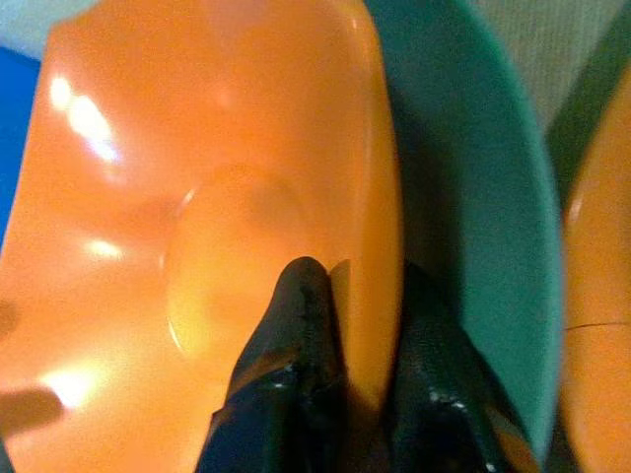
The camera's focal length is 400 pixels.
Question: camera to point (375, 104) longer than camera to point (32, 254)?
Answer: no

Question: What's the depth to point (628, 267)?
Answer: 0.070 metres

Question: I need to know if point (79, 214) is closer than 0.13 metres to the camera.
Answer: no

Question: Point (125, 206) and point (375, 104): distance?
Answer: 0.146 metres

